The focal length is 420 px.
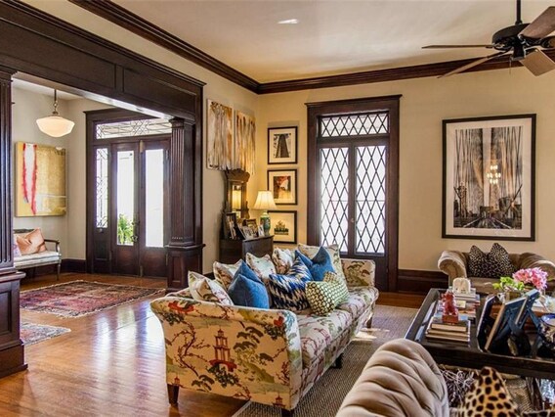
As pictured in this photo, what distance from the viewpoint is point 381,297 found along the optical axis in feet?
19.8

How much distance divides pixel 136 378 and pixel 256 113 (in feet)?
16.5

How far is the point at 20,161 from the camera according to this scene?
7111 millimetres

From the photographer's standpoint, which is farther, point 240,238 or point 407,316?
point 240,238

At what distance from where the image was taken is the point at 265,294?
296cm

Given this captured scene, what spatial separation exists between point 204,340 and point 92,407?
94 centimetres

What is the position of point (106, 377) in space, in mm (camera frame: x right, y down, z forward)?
(-1323, 1307, 3243)

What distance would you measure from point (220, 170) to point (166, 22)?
229 cm

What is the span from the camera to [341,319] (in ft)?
10.7

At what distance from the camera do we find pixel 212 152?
238 inches

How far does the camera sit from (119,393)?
9.73ft

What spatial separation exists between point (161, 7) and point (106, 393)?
11.7 feet

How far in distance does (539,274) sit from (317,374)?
175cm

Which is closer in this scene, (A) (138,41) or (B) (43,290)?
(A) (138,41)

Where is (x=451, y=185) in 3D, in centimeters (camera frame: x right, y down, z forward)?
(250, -33, 605)

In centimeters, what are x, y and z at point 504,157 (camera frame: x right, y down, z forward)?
(311, -70, 578)

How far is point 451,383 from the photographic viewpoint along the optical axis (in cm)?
277

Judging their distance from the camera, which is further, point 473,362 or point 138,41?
point 138,41

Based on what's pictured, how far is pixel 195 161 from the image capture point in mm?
5747

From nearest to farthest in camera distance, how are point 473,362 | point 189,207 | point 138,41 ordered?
point 473,362 → point 138,41 → point 189,207

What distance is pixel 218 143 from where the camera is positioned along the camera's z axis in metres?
6.17

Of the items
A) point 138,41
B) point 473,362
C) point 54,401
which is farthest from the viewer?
point 138,41

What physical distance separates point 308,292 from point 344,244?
137 inches
